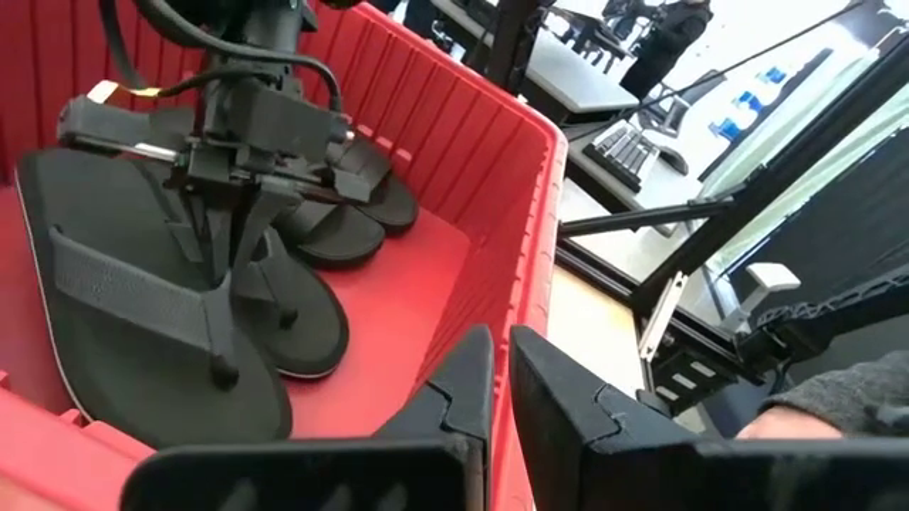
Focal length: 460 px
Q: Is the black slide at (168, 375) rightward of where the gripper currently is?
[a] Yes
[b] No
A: [b]
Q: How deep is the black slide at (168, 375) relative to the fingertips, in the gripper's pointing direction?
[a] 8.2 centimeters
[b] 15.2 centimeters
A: [b]
